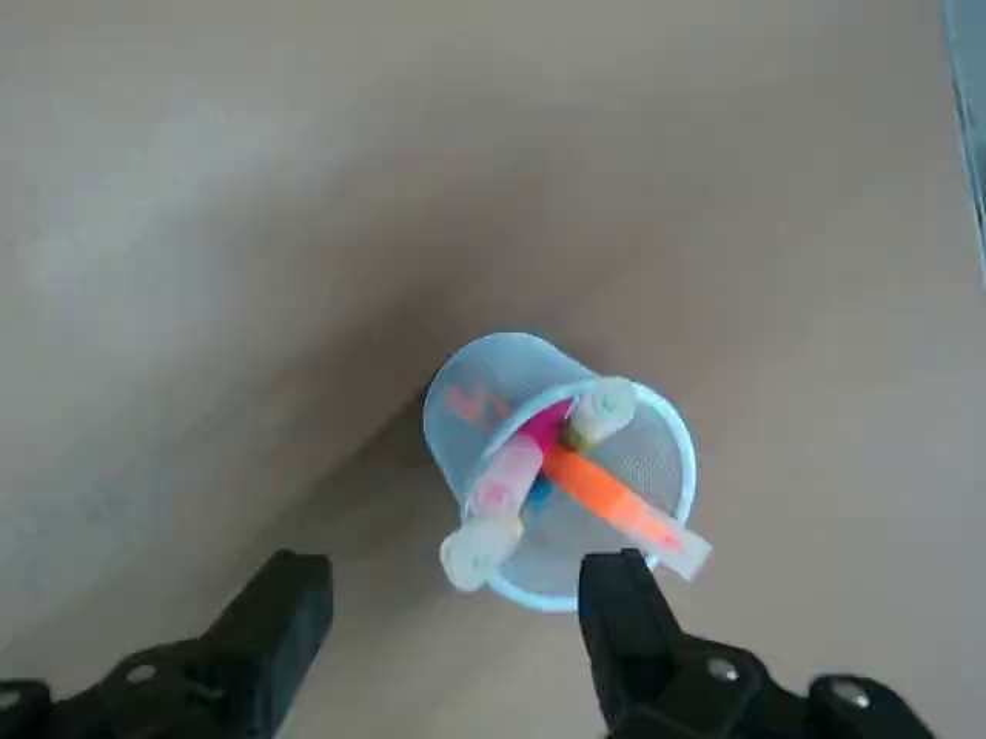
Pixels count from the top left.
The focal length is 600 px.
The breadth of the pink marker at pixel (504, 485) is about 0.015 m.
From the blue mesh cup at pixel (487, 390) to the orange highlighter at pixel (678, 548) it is 0.093 m.
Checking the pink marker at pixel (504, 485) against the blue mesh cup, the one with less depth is the pink marker.
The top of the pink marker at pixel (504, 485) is 0.115 m above the tabletop.
